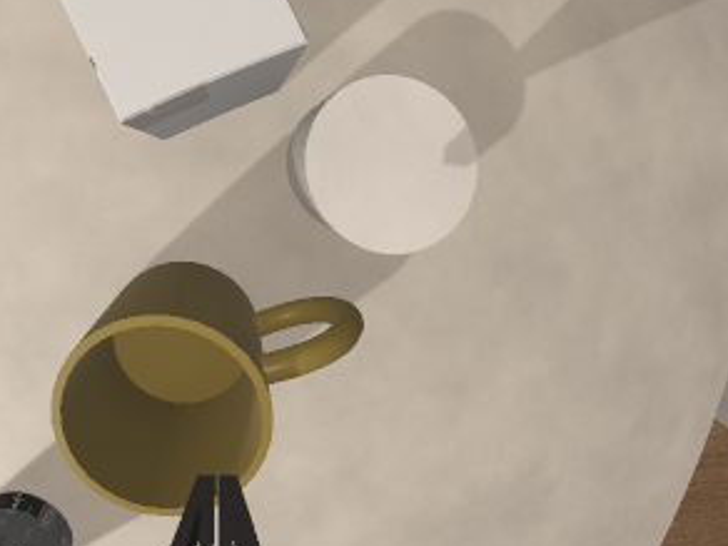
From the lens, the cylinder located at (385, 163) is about 17.5cm away.
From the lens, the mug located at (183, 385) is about 22.5cm away.
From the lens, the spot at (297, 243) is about 22.9cm away.
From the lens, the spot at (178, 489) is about 16.0cm away.
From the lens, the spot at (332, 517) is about 26.0cm away.
